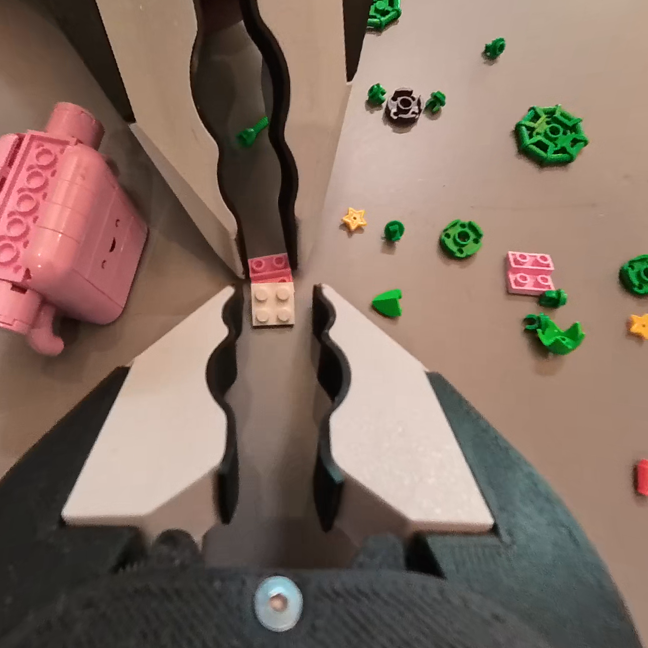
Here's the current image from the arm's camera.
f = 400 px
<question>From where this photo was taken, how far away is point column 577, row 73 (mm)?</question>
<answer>approx. 201mm</answer>
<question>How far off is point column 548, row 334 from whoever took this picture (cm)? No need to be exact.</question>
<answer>approx. 16cm</answer>
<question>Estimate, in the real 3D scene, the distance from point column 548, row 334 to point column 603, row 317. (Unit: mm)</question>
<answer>approx. 26mm</answer>
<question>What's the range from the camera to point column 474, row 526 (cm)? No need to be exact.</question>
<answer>approx. 7cm</answer>
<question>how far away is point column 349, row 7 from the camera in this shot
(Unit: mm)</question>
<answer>approx. 117mm</answer>
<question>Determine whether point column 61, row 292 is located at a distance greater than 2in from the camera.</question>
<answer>yes</answer>
